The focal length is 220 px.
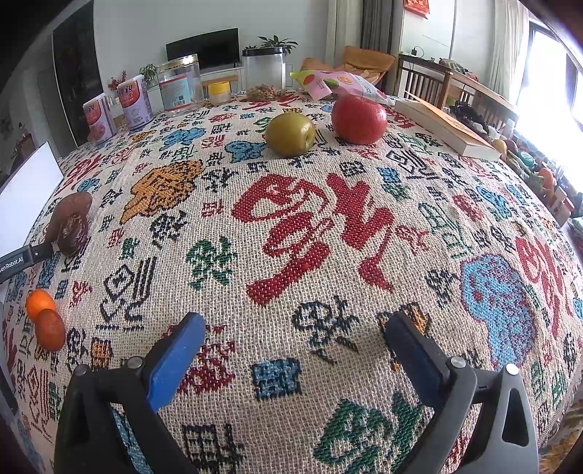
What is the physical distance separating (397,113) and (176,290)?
47.5cm

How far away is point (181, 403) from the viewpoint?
84 mm

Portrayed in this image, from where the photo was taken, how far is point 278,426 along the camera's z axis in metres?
0.08

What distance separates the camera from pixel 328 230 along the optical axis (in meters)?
0.15

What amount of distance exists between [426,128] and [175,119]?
0.48 metres

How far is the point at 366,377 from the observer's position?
9.5cm

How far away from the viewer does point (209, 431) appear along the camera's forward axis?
0.08 metres

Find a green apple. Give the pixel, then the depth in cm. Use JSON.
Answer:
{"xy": [290, 134], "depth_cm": 19.3}

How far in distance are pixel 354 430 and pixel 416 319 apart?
0.07 metres

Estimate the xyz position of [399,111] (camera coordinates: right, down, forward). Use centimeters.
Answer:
(21.8, -29.0, 36.5)

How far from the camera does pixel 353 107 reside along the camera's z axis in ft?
0.68

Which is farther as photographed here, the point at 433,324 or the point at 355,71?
the point at 355,71

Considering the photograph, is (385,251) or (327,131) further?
(327,131)

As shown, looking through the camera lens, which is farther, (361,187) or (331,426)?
(361,187)

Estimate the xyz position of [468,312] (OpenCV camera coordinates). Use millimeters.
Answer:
(115, 41, 112)

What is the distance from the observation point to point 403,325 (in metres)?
0.09

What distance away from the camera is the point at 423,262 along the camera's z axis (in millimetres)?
138

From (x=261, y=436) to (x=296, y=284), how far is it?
0.09 meters
